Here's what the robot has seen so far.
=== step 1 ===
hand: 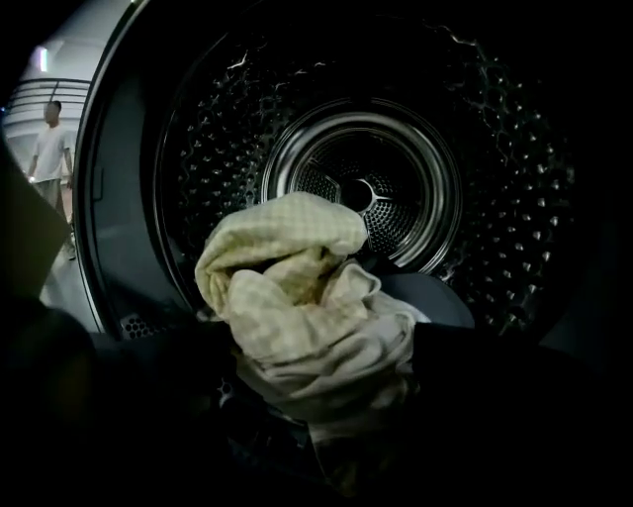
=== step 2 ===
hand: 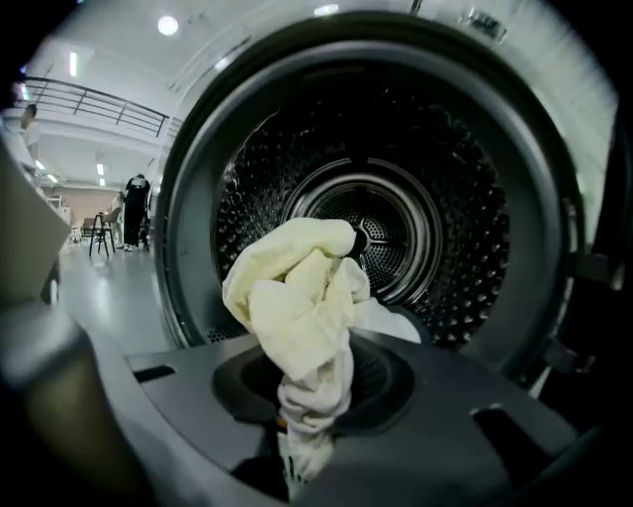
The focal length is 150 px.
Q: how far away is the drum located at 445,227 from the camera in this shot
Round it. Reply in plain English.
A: 35 cm, roughly.
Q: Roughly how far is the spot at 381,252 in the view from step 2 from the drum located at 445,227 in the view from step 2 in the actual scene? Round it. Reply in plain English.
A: The distance is about 22 cm.
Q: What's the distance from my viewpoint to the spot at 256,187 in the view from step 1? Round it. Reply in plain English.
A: The depth is 43 cm.
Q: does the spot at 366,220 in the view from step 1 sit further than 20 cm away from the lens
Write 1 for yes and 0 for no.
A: 1
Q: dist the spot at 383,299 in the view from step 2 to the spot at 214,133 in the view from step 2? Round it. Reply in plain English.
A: Around 59 cm, point to point.
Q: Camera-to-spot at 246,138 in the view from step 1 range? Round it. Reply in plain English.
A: Maybe 31 cm.
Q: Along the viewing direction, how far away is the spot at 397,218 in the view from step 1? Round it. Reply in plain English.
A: The spot at 397,218 in the view from step 1 sits about 38 cm away.
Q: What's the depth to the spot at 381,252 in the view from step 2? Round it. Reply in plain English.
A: I'd estimate 50 cm.
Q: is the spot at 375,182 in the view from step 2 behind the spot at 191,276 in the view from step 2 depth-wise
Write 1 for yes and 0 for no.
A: 1
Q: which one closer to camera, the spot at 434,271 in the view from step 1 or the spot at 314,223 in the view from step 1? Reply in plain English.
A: The spot at 314,223 in the view from step 1, by the look of it.
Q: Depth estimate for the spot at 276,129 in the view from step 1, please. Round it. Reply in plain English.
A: 37 cm from the camera.
